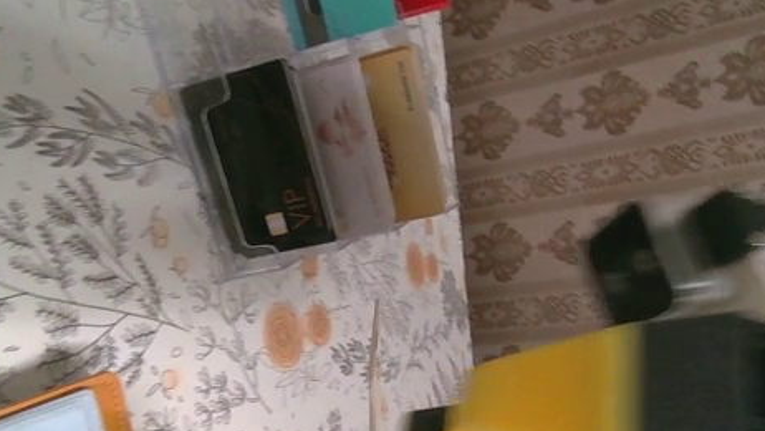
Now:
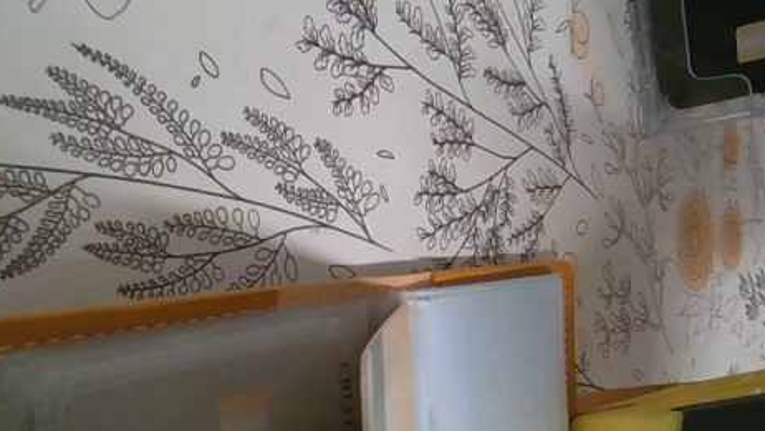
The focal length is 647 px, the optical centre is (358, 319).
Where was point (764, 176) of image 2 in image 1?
[346, 275]
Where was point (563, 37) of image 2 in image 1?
[146, 238]
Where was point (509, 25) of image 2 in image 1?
[99, 245]
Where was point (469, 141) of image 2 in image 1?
[75, 324]
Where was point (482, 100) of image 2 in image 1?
[83, 296]
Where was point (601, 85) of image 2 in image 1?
[183, 258]
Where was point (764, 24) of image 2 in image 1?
[280, 214]
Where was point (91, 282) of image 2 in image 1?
out of view
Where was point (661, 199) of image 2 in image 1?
[247, 316]
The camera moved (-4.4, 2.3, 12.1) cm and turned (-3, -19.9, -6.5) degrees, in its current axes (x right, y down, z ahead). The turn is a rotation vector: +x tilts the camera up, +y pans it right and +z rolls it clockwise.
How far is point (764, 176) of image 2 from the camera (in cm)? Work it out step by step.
In image 1: (346, 275)
Lens distortion: small
Without the rotation = (346, 275) rotated by (3, 19.9, 6.5) degrees = (586, 249)
Disparity in x = 586 - 764 = -178 px
Pixels from centre = 586 - 358 = 228 px
Depth = (focal length × move right - pixels from centre × move ahead) / disparity = (647 × (-4.4) - 228 × 12.1) / (-178) = (-2846.8 - 2758.8) / (-178) = -5605.6 / (-178) = 31.5 cm
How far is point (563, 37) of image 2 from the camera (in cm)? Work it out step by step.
In image 1: (146, 238)
Lens distortion: small
Without the rotation = (146, 238) rotated by (3, 19.9, 6.5) degrees = (389, 198)
Disparity in x = 389 - 563 = -174 px
Pixels from centre = 389 - 358 = 31 px
Depth = (focal length × move right - pixels from centre × move ahead) / disparity = (647 × (-4.4) - 31 × 12.1) / (-174) = (-2846.8 - 375.1) / (-174) = -3221.9 / (-174) = 18.5 cm
